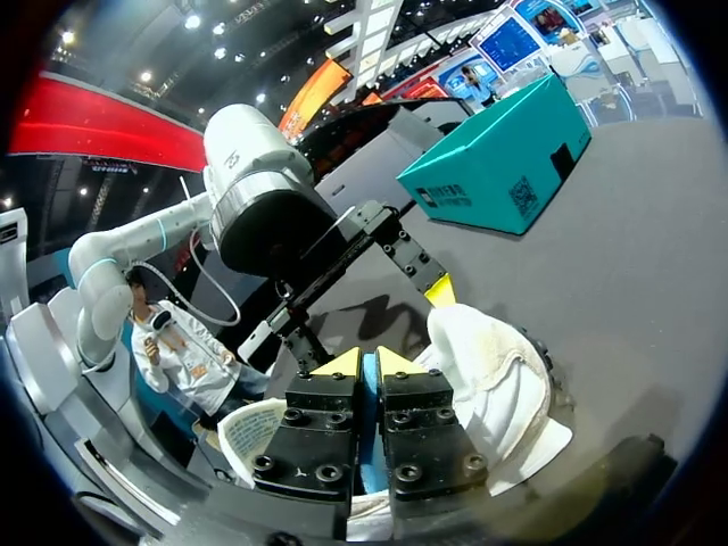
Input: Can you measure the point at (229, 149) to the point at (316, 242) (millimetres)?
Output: Straight line: 149 millimetres.
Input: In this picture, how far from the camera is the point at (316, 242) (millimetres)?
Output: Roughly 173 millimetres from the viewpoint.
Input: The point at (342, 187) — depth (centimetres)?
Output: 240.5 centimetres or so.
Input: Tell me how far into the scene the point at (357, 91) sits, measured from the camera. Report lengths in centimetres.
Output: About 542.3 centimetres from the camera.
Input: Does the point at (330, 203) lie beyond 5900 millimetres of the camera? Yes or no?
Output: no
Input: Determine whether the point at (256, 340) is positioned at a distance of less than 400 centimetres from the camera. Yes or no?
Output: yes
